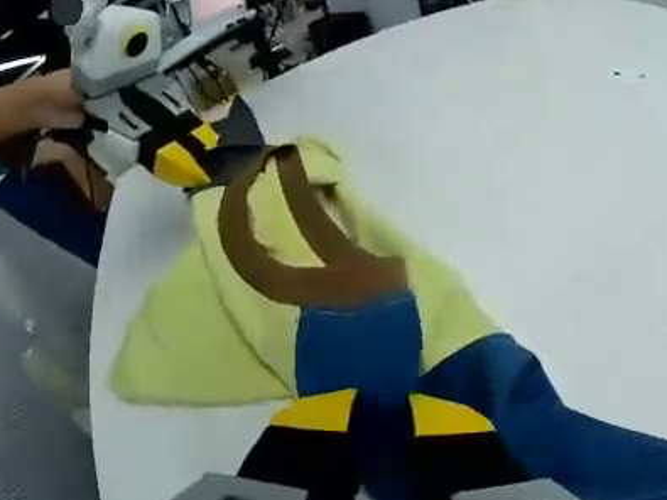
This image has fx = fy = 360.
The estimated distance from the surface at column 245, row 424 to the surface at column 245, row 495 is 6.0 inches.
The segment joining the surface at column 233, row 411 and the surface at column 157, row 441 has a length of 2.1 inches.
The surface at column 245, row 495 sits 2.2 inches from the camera.
